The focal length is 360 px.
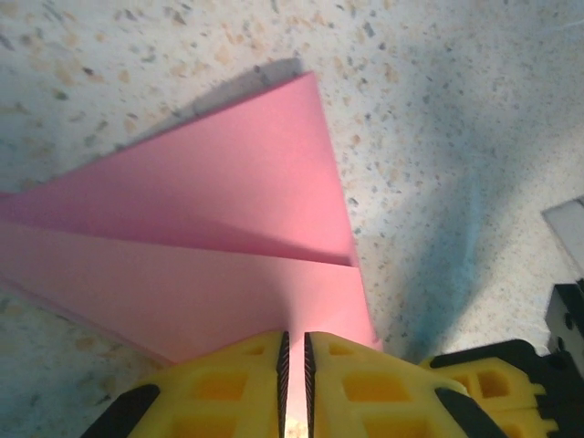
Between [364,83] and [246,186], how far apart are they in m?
0.053

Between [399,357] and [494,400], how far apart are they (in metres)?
0.040

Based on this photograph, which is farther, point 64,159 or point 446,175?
point 446,175

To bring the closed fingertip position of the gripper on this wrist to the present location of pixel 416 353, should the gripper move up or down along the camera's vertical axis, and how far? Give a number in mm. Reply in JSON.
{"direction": "down", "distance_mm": 28}

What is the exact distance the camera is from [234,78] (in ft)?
0.262

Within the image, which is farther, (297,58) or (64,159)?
(297,58)

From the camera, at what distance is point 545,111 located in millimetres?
225

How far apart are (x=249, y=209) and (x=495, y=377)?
113 millimetres

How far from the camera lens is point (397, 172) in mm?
128

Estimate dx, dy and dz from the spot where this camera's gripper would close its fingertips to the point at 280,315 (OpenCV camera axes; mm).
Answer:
(-4, -7, 7)

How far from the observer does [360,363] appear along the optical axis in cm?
7.1

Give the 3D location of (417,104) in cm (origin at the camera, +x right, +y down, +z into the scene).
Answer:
(4.6, -4.2, 12.9)

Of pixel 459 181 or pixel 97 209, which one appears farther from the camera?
pixel 459 181

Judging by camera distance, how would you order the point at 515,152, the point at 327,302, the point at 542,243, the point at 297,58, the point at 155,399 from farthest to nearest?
the point at 542,243
the point at 515,152
the point at 327,302
the point at 297,58
the point at 155,399

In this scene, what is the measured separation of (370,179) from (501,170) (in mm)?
116

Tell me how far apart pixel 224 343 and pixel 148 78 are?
2.49 inches

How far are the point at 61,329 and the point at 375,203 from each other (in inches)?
3.76

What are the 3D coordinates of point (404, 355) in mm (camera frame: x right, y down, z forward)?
(50, 61, 157)

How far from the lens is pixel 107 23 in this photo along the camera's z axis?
6.2 cm

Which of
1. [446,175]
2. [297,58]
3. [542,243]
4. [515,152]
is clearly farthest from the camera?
[542,243]

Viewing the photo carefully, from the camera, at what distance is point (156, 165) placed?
7.1 centimetres

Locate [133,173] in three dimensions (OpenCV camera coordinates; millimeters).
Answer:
(-31, -9, 69)

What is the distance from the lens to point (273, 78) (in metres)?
0.087

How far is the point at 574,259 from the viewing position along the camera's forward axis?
0.085 meters

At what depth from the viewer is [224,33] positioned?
3.01 inches

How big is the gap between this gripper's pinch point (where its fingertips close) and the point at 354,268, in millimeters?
37

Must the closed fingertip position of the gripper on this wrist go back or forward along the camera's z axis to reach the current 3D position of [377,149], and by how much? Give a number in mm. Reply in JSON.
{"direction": "forward", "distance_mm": 25}
